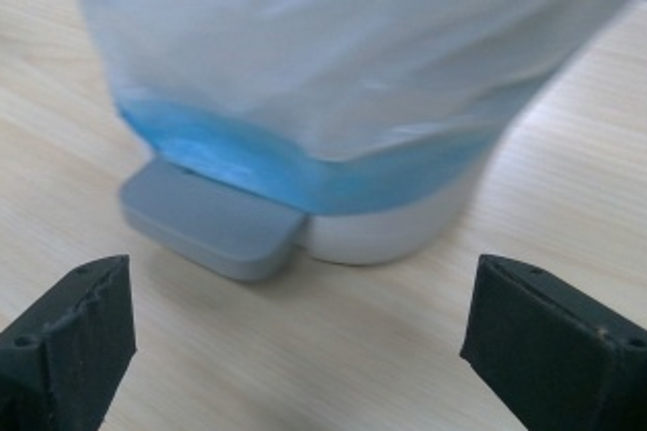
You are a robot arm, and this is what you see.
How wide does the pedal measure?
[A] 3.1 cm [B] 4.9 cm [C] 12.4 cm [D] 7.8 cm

[A] 3.1 cm

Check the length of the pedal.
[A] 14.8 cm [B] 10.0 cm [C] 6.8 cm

[C] 6.8 cm

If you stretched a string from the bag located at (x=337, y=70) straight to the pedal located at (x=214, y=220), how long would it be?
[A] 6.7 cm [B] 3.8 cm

[A] 6.7 cm

